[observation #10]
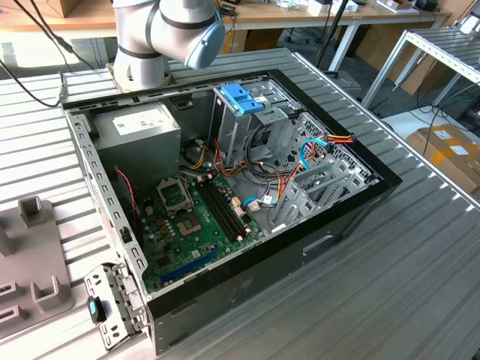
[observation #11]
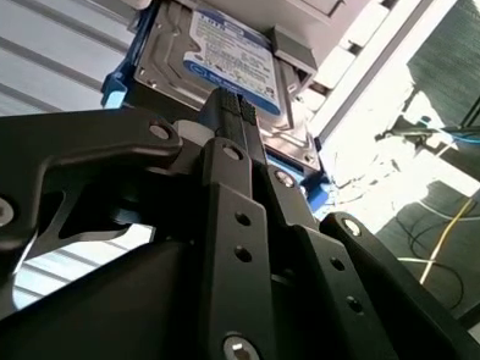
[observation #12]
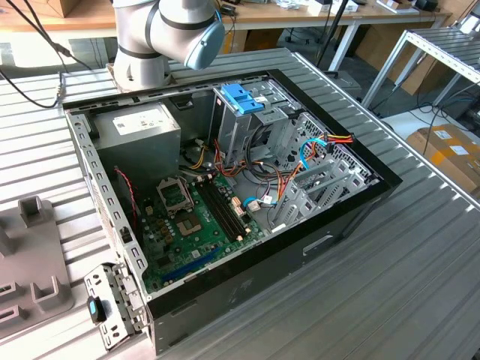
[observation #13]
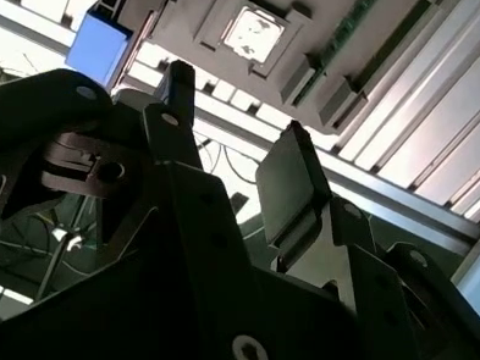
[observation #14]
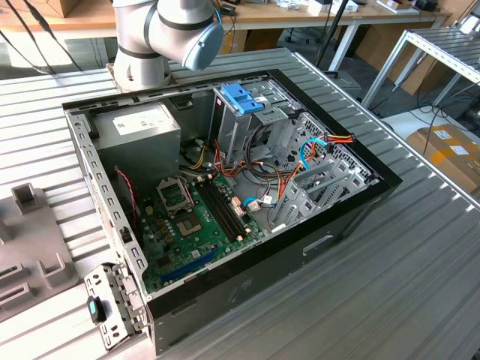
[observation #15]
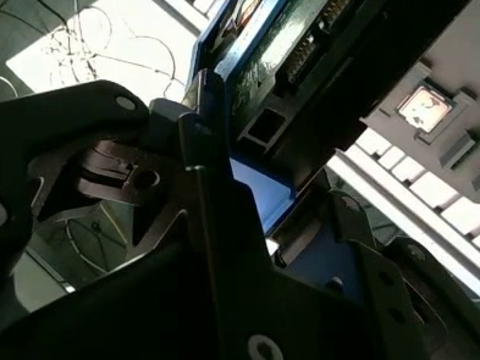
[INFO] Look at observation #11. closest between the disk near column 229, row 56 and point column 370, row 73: The disk near column 229, row 56.
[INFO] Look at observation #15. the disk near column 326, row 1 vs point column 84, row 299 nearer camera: Point column 84, row 299.
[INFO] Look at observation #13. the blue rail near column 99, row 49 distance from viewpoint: 0.195 meters.
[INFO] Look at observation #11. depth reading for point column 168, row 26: 0.264 meters.
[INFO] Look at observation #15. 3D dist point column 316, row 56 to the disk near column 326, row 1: 0.013 meters.
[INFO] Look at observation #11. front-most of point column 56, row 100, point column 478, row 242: Point column 56, row 100.
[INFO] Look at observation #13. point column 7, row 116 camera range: 0.085 meters.
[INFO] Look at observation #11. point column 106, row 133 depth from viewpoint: 0.100 meters.
